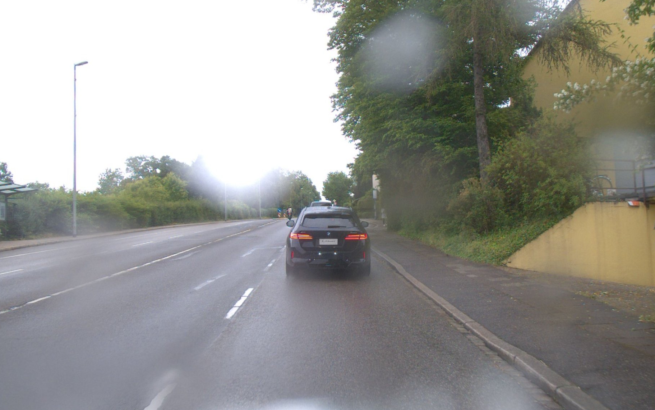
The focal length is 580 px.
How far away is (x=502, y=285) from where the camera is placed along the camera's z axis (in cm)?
1040

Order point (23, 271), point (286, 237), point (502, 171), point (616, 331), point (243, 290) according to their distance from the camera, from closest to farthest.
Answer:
1. point (616, 331)
2. point (243, 290)
3. point (286, 237)
4. point (23, 271)
5. point (502, 171)

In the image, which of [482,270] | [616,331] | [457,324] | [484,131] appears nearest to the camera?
[616,331]

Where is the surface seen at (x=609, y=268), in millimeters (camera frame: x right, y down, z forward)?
(7545, 1612, 15437)

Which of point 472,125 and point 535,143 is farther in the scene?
point 472,125

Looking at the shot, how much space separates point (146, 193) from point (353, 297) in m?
50.3

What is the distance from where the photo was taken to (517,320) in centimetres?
746

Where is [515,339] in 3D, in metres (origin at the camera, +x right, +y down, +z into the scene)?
(2.14, 1.46, 6.59)

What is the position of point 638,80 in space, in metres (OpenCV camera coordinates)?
(4.02, -1.53, 7.45)

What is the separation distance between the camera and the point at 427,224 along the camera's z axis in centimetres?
2417

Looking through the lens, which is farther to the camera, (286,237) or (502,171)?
(502,171)

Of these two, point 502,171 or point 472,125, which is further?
point 472,125

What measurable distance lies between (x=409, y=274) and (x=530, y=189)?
5.82m

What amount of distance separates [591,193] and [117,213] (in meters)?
37.2

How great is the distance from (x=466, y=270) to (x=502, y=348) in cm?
707

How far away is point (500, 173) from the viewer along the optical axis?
53.6 feet

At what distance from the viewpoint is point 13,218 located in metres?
31.7

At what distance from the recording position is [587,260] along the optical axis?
15203mm

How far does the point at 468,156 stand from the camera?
734 inches

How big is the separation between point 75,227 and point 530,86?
30.8 m

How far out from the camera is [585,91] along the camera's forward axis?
8049mm

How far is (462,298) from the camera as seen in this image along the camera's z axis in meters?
9.51

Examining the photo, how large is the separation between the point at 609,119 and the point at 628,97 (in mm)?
352
